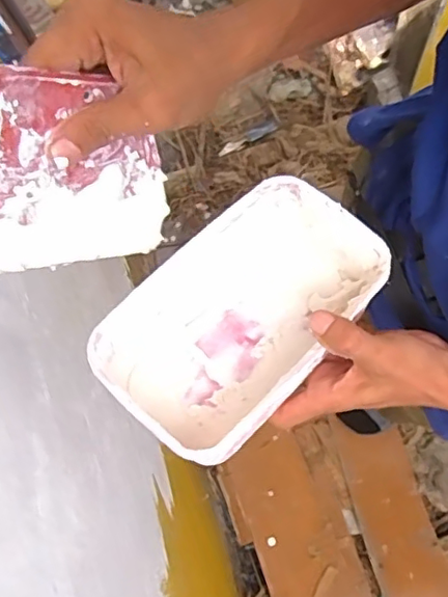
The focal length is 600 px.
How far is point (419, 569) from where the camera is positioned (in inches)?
47.39

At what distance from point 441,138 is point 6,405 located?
0.414 meters

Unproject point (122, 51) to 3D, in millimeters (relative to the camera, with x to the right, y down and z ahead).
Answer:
(-48, -121, 300)

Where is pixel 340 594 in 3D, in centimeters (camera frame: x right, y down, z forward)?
(23.7, 58.8, 119.8)

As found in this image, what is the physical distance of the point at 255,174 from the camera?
148.2 centimetres

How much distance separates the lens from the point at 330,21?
0.352 meters

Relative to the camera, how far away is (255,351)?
1.422 ft

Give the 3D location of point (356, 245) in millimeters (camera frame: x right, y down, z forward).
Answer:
(92, -37, 408)

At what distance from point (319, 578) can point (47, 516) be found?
0.853 m

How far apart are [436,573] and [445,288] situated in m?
0.982

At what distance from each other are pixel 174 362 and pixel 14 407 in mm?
187

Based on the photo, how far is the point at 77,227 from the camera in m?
0.352

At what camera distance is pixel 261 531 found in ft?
4.186

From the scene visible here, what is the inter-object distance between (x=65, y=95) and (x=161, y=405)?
21.3 cm

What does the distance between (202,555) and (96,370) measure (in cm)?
106.2

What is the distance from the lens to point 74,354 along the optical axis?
2.394ft

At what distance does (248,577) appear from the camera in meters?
1.299

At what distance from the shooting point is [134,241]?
1.256 feet
